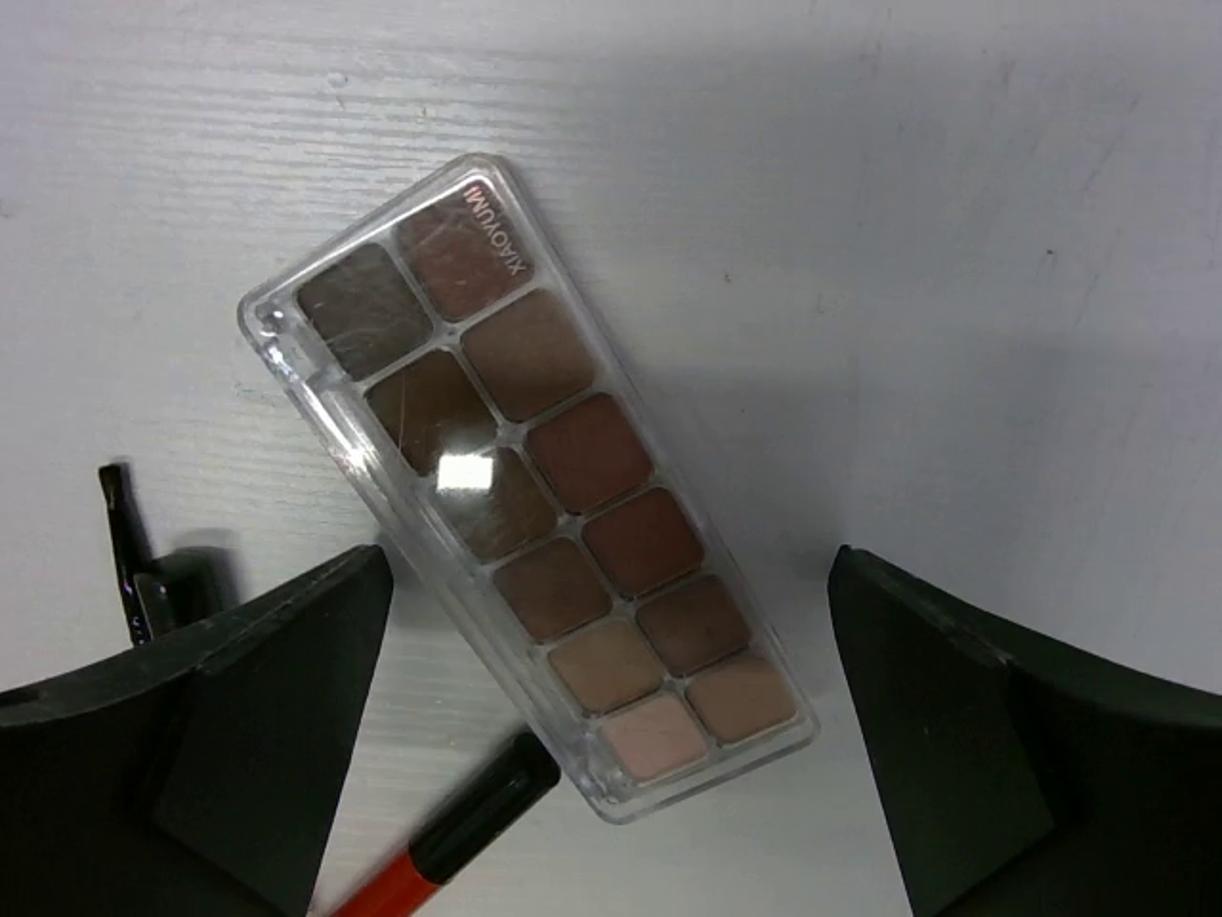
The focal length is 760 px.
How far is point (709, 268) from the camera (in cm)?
12.9
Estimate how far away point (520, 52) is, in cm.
11.8
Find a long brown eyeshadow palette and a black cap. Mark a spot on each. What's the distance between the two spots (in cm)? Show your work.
Long brown eyeshadow palette: at (524, 488), depth ≈ 14.3 cm
Black cap: at (449, 841), depth ≈ 16.3 cm
Gap in the image plane ≈ 8.0 cm
Depth gap = 16.3 - 14.3 = 2.0 cm
Straight-line distance = √(gap in the image plane² + depth gap²) = √(8.0² + 2.0²) = 8.2 cm
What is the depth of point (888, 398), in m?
0.14
